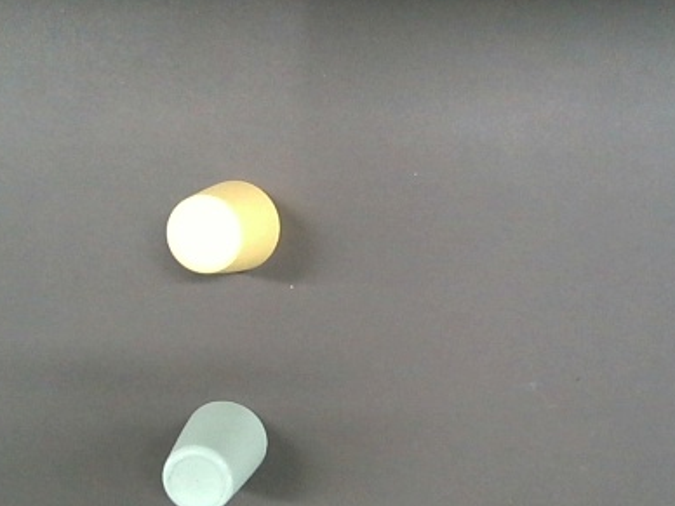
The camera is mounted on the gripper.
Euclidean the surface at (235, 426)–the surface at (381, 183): 9.4 inches
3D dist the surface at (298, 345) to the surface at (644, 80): 13.9 inches
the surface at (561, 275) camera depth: 21.9 inches
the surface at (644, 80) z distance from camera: 21.1 inches
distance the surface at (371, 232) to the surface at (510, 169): 4.9 inches
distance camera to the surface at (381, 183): 22.1 inches
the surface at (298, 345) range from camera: 22.9 inches
